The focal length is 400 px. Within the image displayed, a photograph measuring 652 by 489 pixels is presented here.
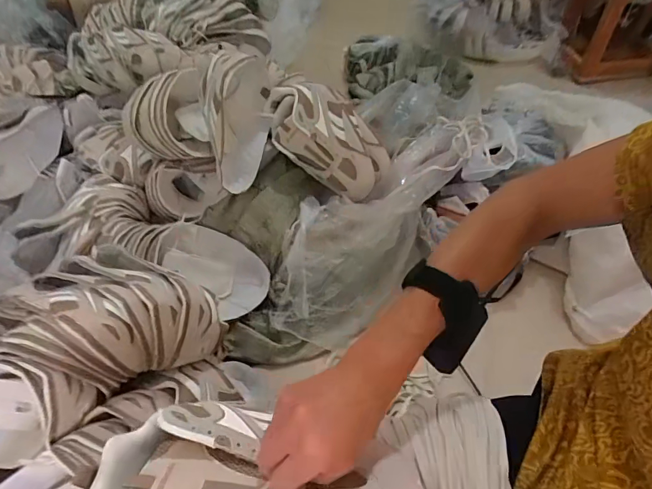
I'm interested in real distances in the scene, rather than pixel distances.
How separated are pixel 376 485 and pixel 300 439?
0.257ft

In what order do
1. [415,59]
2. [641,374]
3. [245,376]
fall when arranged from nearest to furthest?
[641,374] < [245,376] < [415,59]

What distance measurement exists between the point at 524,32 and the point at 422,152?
3.906 ft

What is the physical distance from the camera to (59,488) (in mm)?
577

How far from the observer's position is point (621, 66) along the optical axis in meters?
1.363

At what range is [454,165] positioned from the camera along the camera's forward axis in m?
0.823

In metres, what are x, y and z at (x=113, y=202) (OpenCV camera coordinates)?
(-0.426, -0.085, 0.807)

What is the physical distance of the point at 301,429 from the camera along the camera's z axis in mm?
269

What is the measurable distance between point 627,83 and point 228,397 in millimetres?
1578

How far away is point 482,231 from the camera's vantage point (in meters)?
0.348

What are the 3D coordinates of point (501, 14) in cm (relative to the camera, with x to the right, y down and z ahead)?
(66.1, -86.8, 151.5)

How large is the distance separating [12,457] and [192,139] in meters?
0.599

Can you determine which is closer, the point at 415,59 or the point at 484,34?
the point at 415,59

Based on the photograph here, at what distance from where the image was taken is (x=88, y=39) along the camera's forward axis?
1003 millimetres

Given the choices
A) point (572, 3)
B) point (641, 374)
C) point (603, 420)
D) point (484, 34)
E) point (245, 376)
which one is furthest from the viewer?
point (484, 34)

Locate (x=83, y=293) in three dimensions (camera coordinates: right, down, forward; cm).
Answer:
(-35.1, 7.1, 58.4)

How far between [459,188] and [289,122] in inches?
16.23

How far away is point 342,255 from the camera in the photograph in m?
0.800

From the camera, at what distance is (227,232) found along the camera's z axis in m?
0.828

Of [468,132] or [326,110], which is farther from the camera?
[468,132]

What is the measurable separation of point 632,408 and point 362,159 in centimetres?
62.0

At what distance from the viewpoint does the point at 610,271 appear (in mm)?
756

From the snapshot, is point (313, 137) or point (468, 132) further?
point (468, 132)
